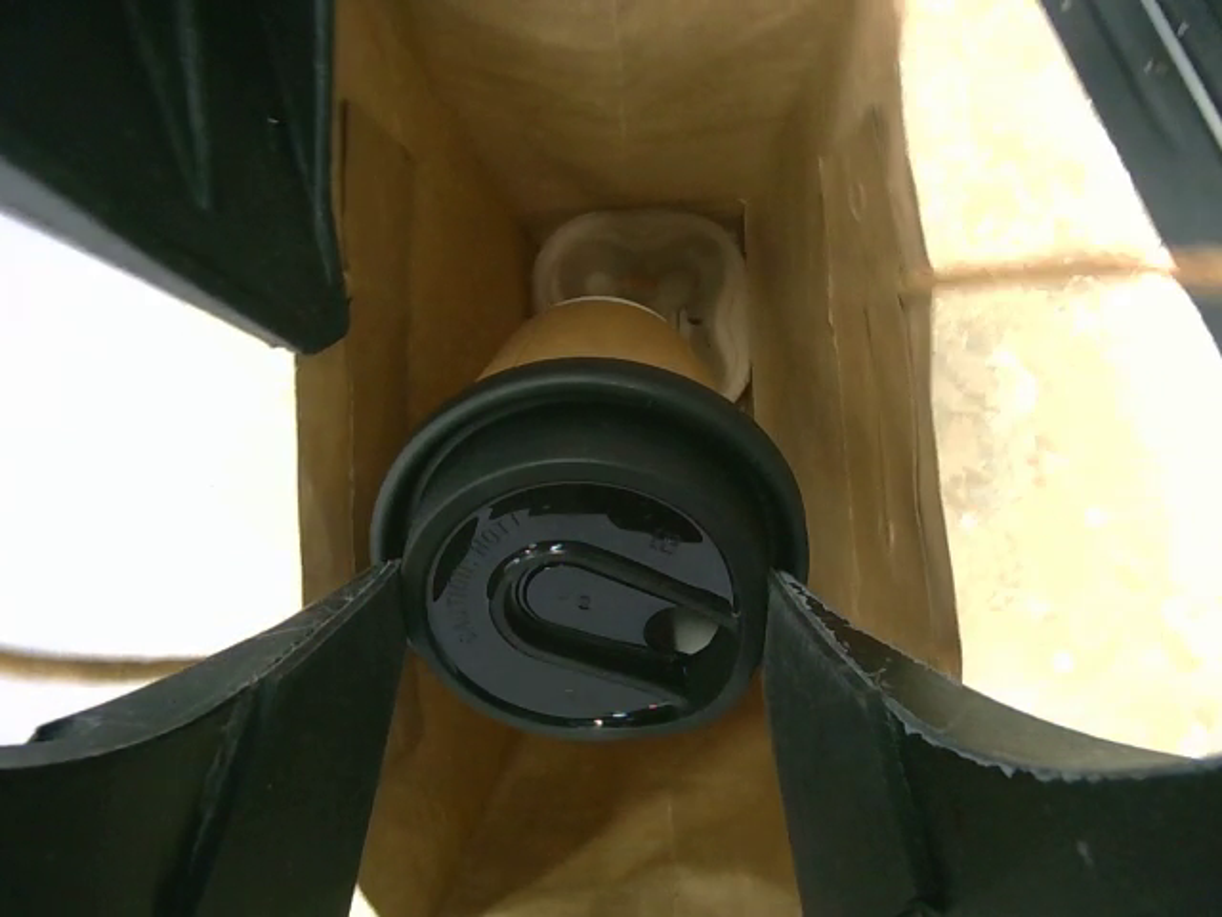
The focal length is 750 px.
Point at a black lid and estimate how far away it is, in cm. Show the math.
Location: (587, 520)
Endpoints: (401, 458), (762, 627)
Apparent size = √((762 - 401)² + (627 - 458)²) = 399 px
True size ≈ 7.4 cm
Distance from the camera = focal length · true size / apparent size = 750 · 7.4 / 399 = 13.9 cm
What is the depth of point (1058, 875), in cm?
5.4
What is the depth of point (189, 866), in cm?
7.1
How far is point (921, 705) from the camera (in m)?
0.082
